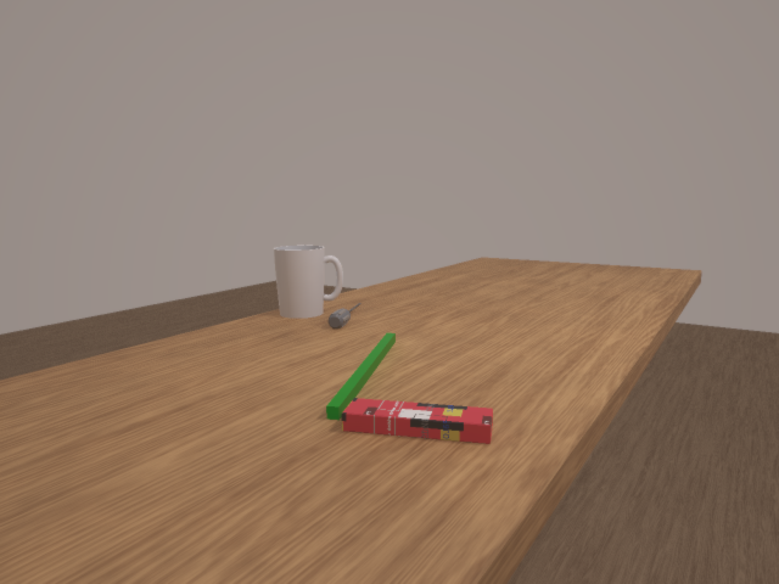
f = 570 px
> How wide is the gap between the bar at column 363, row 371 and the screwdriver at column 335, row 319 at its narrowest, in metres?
0.085
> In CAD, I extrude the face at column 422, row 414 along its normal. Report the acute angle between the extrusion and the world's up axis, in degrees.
2
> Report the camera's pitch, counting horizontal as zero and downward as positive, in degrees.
10
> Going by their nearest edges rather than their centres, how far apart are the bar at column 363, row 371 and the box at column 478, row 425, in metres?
0.009
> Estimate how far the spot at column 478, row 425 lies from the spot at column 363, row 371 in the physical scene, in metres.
0.163
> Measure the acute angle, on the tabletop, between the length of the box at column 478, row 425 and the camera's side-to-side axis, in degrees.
13
